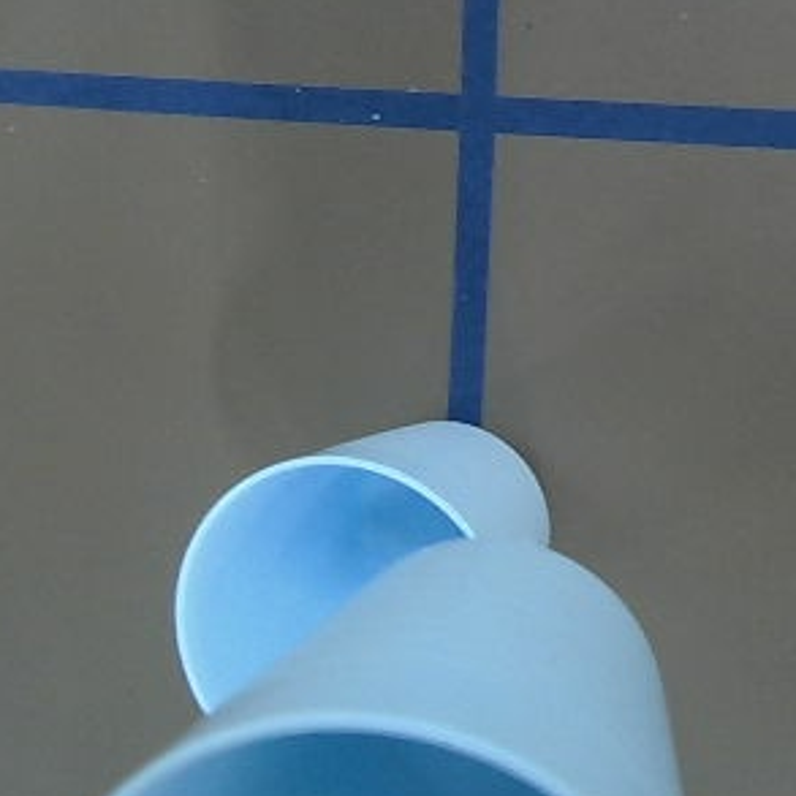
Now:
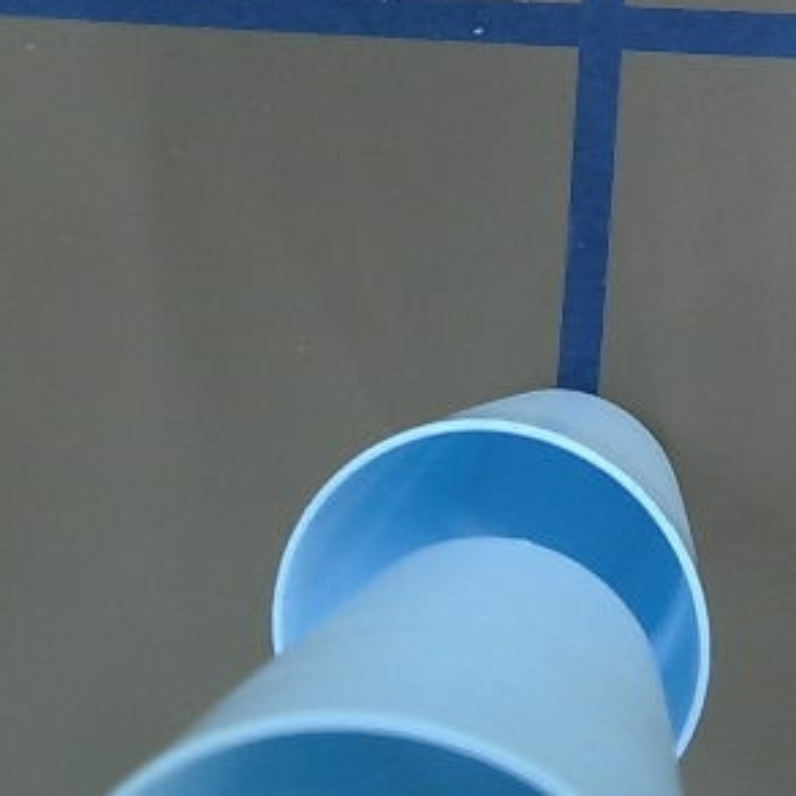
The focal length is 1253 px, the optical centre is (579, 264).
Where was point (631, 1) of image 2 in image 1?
[501, 91]
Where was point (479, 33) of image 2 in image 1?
[376, 119]
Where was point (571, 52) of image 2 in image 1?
[453, 135]
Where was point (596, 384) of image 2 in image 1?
[479, 416]
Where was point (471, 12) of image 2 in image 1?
[369, 101]
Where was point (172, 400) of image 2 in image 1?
[129, 426]
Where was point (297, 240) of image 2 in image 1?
[230, 292]
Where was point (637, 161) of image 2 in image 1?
[508, 227]
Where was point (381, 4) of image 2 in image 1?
[296, 93]
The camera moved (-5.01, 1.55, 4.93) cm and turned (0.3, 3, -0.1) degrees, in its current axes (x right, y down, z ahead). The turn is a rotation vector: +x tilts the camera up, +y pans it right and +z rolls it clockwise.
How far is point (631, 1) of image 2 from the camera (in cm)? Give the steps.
In image 1: (501, 91)
Lens distortion: small
Without the rotation = (501, 91) rotated by (-0.3, -3, 0.1) degrees = (435, 97)
Shift in x = 435 - 631 = -196 px
Pixels from centre = 435 - 579 = -144 px
Depth = (focal length * move right - pixels from centre * move ahead) / shift = (1253 * (-5.01) - (-144) * 4.93) / (-196) = (-6277.53 - (-709.92)) / (-196) = -5567.61 / (-196) = 28.4 cm
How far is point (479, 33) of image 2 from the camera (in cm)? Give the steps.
In image 1: (376, 119)
Lens distortion: small
Without the rotation = (376, 119) rotated by (-0.3, -3, 0.1) degrees = (308, 124)
Shift in x = 308 - 479 = -171 px
Pixels from centre = 308 - 579 = -271 px
Depth = (focal length * move right - pixels from centre * move ahead) / shift = (1253 * (-5.01) - (-271) * 4.93) / (-171) = (-6277.53 - (-1336.03)) / (-171) = -4941.5 / (-171) = 28.9 cm
